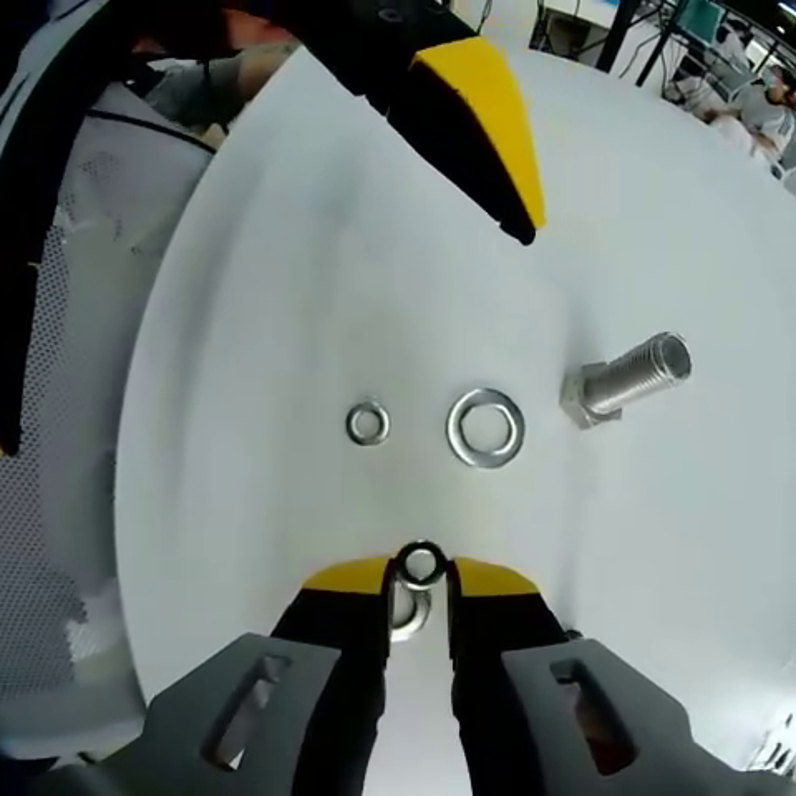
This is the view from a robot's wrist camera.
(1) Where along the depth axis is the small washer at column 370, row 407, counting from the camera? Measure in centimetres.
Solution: It's about 15.2 centimetres away.
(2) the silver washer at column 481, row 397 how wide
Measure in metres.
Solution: Probably around 0.034 metres.
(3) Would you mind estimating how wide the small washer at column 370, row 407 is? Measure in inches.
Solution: 0.7 inches
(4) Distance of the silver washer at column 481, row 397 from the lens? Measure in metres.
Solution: Approximately 0.153 metres.
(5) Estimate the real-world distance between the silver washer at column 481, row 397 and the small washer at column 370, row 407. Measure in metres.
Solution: Somewhere around 0.049 metres.
